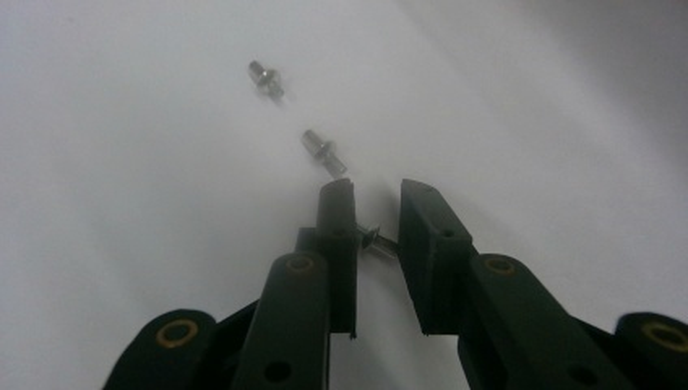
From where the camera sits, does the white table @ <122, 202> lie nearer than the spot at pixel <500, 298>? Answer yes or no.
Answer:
No.
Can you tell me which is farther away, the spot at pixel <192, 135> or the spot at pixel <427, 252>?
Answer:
The spot at pixel <192, 135>.
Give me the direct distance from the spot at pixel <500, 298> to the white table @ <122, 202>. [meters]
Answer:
0.119 m.
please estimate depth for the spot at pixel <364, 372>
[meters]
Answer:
0.107 m.
